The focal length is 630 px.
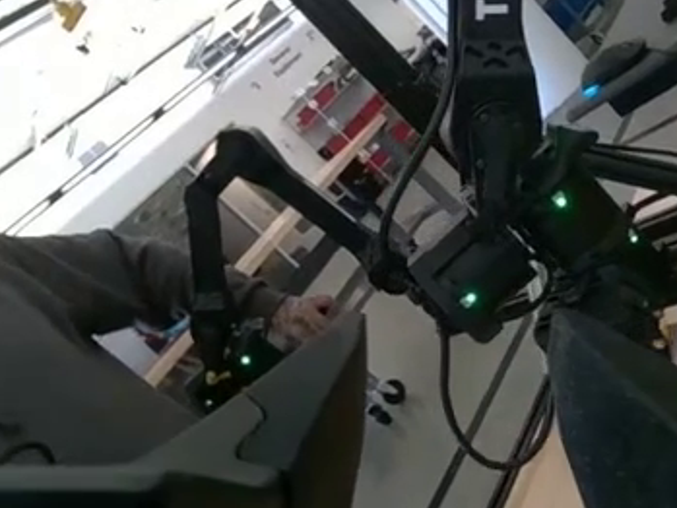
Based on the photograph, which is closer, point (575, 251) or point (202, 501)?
point (202, 501)

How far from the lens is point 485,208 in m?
0.38

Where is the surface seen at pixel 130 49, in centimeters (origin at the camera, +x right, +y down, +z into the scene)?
(-135.1, -134.9, 421.7)

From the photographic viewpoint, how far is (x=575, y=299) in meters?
0.39

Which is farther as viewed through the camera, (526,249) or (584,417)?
(526,249)

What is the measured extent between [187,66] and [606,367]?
4632 mm

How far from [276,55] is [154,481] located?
15.268 ft

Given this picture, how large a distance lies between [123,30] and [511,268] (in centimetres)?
431.4

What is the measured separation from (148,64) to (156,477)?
4646mm

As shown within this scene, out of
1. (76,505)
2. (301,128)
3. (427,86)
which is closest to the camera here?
(76,505)

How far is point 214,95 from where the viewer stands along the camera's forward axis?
4409 mm

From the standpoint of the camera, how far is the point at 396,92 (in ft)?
1.91

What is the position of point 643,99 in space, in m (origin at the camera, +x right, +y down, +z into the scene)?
(0.399, -0.202, 0.780)

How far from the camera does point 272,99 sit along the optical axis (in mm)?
4451

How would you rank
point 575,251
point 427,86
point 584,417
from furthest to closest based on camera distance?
point 427,86, point 575,251, point 584,417

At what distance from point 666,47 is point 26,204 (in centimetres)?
413.3

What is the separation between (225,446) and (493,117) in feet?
1.09

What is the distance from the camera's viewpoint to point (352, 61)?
0.59 m

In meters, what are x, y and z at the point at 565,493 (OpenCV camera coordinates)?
(0.186, 0.195, 0.502)

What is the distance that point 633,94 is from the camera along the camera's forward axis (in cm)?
77.8

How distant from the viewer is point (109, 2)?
3.95 metres

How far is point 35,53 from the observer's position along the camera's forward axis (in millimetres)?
3826

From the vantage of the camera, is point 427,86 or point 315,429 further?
point 427,86
